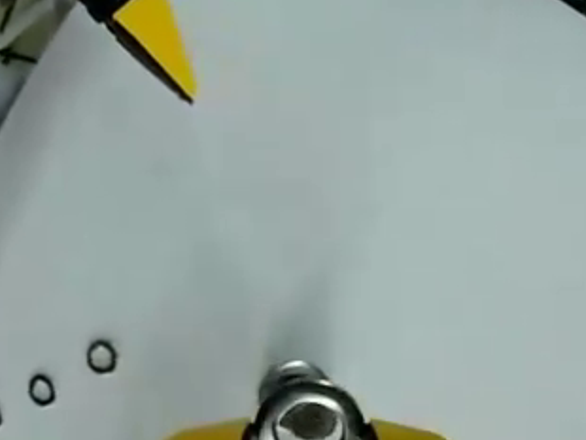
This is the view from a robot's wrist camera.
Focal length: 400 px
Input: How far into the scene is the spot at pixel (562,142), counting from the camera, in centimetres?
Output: 25.7 centimetres
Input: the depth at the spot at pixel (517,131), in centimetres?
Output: 25.2 centimetres
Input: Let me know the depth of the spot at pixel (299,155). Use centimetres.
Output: 22.7 centimetres
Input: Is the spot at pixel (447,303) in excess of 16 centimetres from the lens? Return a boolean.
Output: true
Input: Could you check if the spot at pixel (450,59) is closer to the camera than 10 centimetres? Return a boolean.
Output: false
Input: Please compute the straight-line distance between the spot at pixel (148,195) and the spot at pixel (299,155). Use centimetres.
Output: 8.7 centimetres
